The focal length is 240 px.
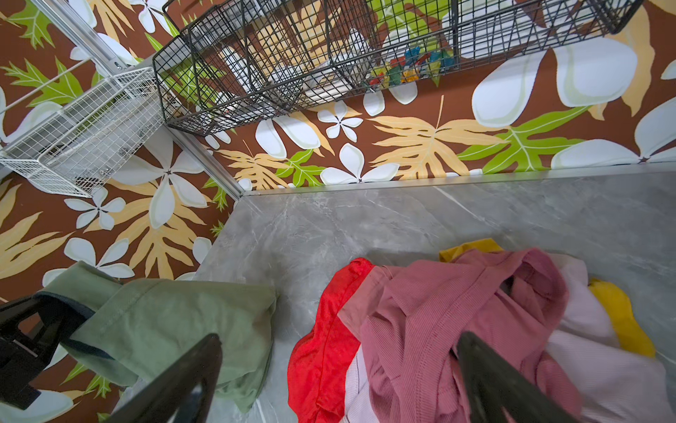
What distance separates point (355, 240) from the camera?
513mm

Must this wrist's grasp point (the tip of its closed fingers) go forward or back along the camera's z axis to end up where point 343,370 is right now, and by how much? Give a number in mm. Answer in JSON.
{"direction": "forward", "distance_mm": 229}

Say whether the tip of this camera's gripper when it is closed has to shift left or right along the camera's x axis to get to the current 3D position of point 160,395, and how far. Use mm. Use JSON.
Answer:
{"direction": "left", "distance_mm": 48}

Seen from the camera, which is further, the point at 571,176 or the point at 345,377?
the point at 571,176

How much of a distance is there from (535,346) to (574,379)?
52 millimetres

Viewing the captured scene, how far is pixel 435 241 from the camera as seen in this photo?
43.8 cm

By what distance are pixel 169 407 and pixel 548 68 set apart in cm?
49.8

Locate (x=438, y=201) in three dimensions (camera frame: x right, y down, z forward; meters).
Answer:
(0.206, -0.016, 0.482)

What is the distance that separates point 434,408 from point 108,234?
28.68 inches

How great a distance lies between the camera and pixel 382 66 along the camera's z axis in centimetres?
29.8

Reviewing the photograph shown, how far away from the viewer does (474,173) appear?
0.504 meters

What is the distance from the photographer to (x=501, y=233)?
398 millimetres

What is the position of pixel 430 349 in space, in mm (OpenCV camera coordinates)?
(89, 124, 226)

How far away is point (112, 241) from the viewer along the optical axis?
1.861 feet

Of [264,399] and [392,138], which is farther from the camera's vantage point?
[392,138]

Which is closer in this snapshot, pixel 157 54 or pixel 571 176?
pixel 571 176

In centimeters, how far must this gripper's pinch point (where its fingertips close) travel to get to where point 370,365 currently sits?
22.6

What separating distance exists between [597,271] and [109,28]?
0.957 meters

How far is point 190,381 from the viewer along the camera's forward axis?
7.7 centimetres

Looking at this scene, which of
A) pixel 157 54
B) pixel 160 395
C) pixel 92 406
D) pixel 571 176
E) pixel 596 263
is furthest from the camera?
pixel 92 406

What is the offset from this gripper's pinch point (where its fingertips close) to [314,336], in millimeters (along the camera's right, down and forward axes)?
(-33, 128, 265)

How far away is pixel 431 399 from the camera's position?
8.34 inches

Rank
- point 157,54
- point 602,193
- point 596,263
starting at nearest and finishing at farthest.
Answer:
1. point 596,263
2. point 602,193
3. point 157,54

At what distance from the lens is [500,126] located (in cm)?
41.4

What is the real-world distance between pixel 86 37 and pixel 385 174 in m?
0.720

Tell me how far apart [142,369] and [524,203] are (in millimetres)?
605

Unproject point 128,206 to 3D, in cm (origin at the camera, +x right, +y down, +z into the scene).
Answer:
(-52.5, -0.9, 59.5)
